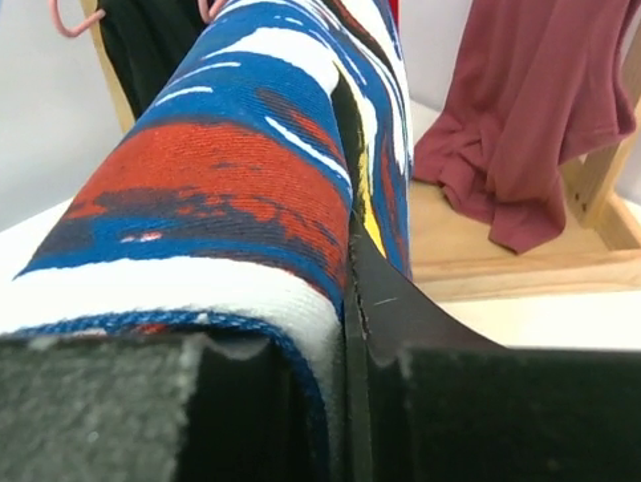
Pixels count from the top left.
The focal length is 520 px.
- more distant of the point at (535, 266) / the trousers at (236, 153): The point at (535, 266)
- range to the point at (159, 51): 43 cm
- viewer distance to the point at (291, 63): 14 cm
- est. distance the point at (596, 56) to the trousers at (236, 153): 41 cm
- nearest pick (the point at (449, 43), the point at (592, 183)): The point at (592, 183)
- the point at (439, 210) camera distance: 75 cm
- range the point at (535, 266) to the point at (159, 51): 46 cm
